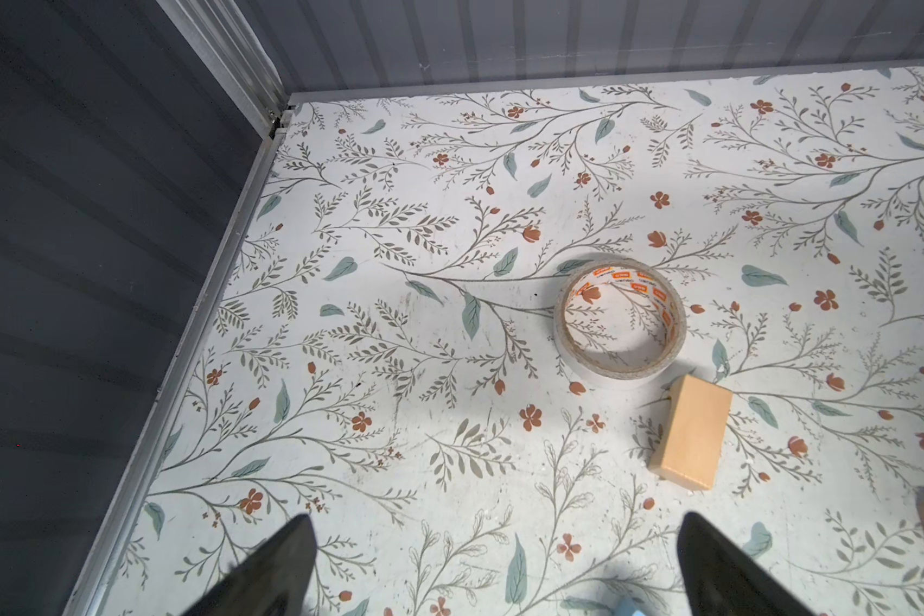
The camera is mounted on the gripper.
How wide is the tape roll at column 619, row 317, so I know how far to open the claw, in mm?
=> 91 millimetres
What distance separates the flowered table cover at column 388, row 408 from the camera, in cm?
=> 28.0 centimetres
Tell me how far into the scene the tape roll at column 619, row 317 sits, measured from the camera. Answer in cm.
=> 28.7 centimetres
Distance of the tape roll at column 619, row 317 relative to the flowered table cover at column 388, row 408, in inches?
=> 7.5 inches
